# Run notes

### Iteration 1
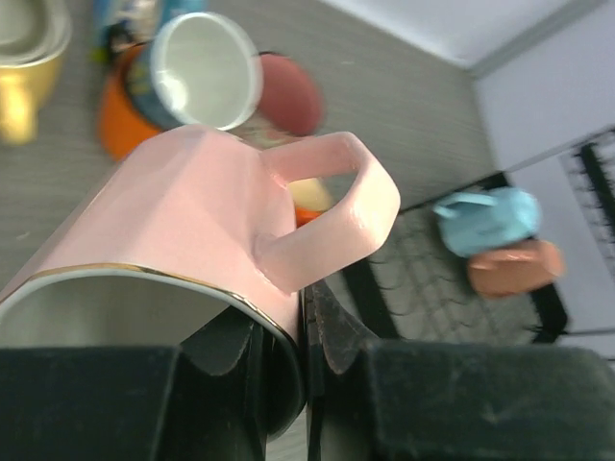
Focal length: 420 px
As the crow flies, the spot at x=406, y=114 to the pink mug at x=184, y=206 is 668mm.

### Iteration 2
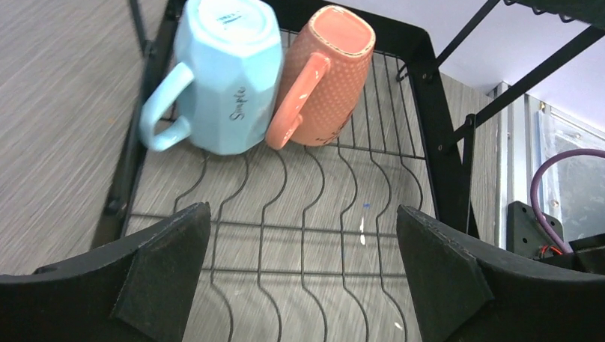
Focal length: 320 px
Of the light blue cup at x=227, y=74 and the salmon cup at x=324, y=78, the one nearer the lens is the light blue cup.
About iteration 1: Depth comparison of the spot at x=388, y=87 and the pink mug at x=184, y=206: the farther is the spot at x=388, y=87.

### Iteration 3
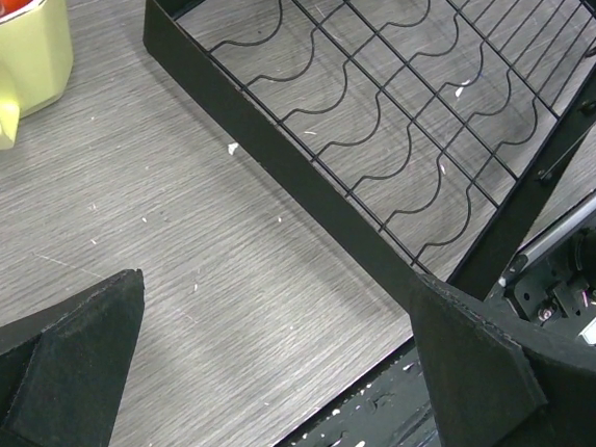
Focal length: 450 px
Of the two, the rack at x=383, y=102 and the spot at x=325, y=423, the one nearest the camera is the spot at x=325, y=423.

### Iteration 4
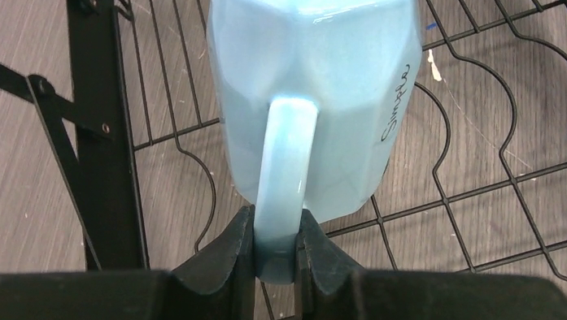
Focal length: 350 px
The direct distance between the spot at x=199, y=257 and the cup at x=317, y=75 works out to 62mm.
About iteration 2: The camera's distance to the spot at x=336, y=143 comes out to 330mm.
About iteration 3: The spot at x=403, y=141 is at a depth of 384mm.
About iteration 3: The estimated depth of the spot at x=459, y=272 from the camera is 350mm.
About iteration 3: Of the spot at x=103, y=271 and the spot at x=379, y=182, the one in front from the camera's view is the spot at x=103, y=271.
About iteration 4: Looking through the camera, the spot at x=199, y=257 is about 90mm away.
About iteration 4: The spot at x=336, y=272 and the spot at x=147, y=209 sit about 195mm from each other.
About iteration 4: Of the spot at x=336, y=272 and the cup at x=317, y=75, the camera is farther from the cup at x=317, y=75.
